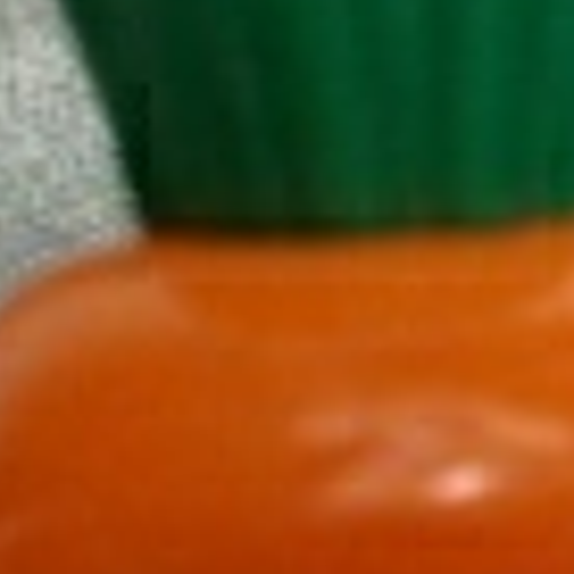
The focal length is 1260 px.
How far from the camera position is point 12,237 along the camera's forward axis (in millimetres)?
163

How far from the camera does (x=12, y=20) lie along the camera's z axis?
0.153 metres

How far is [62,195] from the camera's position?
16.1cm

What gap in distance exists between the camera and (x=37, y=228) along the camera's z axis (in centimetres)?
16.3

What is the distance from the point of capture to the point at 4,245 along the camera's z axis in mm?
163

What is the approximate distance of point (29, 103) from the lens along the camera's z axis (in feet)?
0.515
